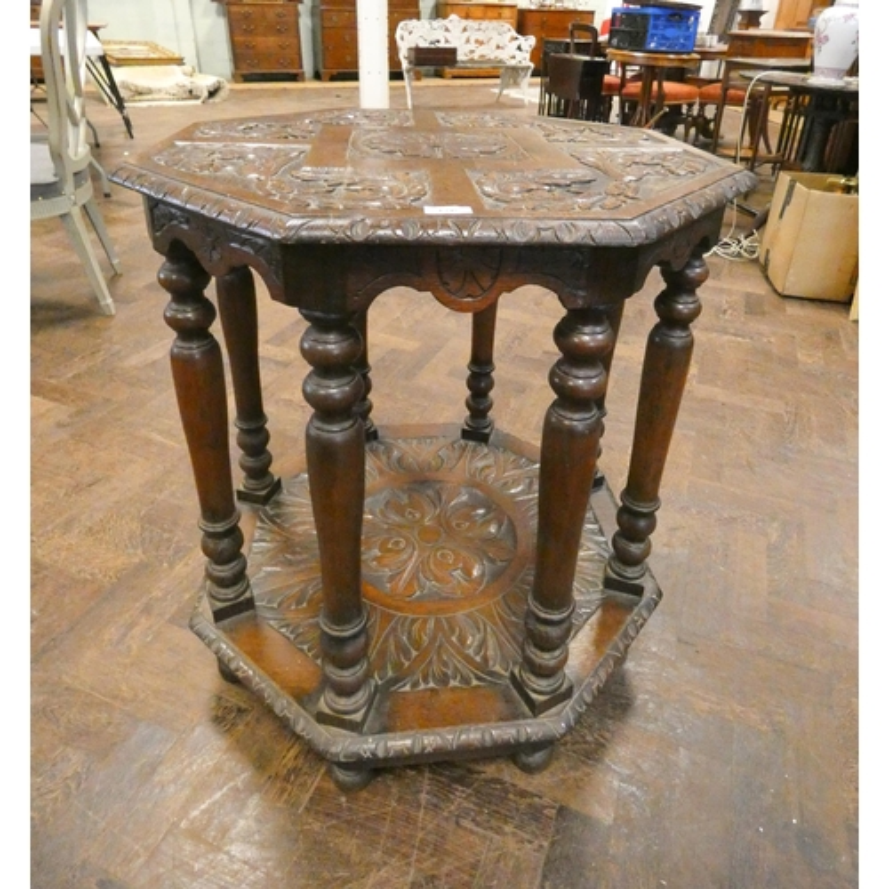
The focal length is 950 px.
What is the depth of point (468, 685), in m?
1.221
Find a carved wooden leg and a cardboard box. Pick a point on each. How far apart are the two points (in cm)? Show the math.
Carved wooden leg: at (336, 514), depth ≈ 103.4 cm
Cardboard box: at (811, 237), depth ≈ 261.6 cm
Offset in the image plane ≈ 130.6 cm
Depth offset = 261.6 - 103.4 = 158.2 cm
Total distance = sqrt(offset in the image plane^2 + depth offset^2) = sqrt(130.6^2 + 158.2^2) = 205.1 cm
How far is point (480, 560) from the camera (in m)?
1.432
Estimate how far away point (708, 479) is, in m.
1.808
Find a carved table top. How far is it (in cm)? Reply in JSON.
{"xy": [438, 180], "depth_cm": 104.5}
